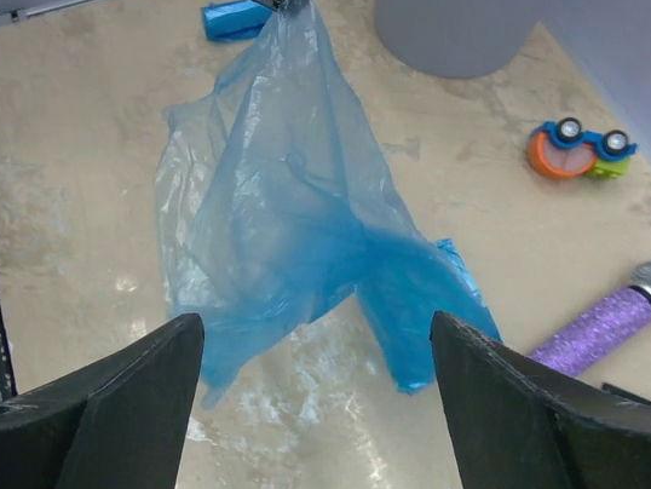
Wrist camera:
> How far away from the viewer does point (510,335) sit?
Around 18.0 in.
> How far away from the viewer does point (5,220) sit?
Around 19.2 in.
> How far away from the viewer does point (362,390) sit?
Around 17.0 in.
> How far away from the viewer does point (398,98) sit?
Around 22.4 in.
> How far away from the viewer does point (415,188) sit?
Around 20.5 in.
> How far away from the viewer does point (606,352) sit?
Around 16.7 in.
